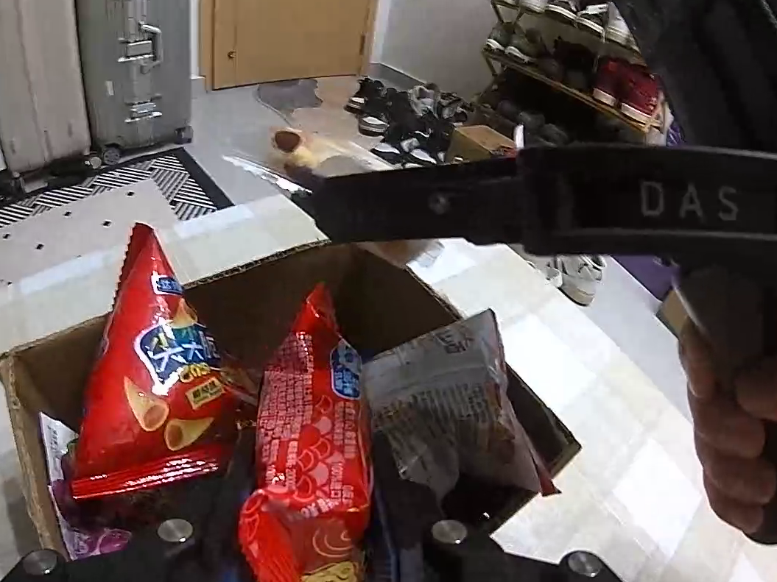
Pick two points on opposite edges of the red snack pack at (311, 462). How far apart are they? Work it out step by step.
True size ≈ 2.6 cm
Edge pixels: (257, 457), (370, 468)
Apparent size = √((370 − 257)² + (468 − 457)²) = 114 px
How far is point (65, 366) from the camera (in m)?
0.213
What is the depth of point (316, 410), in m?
0.108
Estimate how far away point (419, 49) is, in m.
2.351
